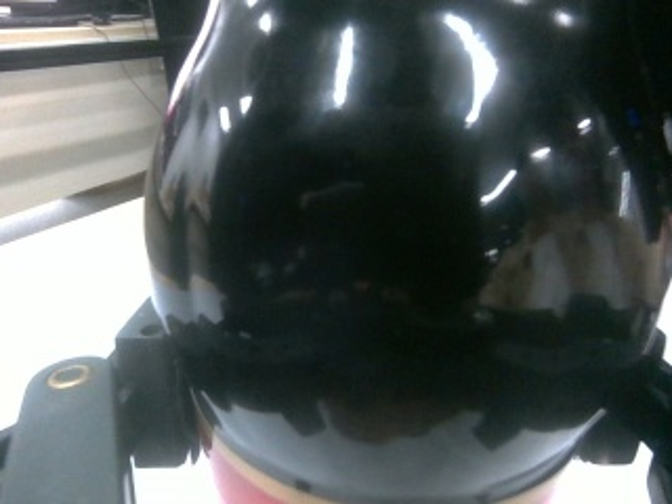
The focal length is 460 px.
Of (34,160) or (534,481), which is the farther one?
(34,160)

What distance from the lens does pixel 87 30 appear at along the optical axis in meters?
1.408

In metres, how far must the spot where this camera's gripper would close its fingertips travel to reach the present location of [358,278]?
0.060

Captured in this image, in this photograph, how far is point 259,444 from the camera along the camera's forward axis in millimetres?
72

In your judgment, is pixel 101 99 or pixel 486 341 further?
pixel 101 99

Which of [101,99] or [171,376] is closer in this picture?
[171,376]

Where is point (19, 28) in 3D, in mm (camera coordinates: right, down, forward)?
(-924, -655, 1298)

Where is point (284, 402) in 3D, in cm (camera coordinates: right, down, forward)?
(-0.7, 2.1, 6.4)

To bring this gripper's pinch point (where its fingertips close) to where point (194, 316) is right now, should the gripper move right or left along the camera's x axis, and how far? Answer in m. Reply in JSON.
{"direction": "left", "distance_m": 0.027}

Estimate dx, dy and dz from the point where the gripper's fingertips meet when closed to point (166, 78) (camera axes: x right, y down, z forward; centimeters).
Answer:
(-60.0, -61.6, 146.7)

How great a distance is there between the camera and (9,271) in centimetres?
37.4

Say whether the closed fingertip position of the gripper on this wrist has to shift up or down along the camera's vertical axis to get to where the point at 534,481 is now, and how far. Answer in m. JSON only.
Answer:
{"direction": "down", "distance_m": 0.030}

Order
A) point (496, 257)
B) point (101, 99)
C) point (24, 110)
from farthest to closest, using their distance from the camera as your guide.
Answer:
point (101, 99) > point (24, 110) > point (496, 257)

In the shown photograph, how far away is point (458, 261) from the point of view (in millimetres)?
53

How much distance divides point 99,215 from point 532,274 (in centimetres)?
50.4

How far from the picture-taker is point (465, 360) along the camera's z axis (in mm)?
57

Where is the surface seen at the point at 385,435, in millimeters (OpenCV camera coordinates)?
(7, 25, 63)

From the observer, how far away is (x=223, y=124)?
0.182 feet

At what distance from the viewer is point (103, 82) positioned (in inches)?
59.15

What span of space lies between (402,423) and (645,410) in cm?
4.3

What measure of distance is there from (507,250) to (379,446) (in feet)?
0.107

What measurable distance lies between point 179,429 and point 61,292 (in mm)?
297

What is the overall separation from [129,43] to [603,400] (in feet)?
4.474

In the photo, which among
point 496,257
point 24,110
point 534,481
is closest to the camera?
point 496,257

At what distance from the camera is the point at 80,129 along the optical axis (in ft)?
4.874

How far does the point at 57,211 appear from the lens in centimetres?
165.1

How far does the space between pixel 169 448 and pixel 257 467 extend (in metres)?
0.017
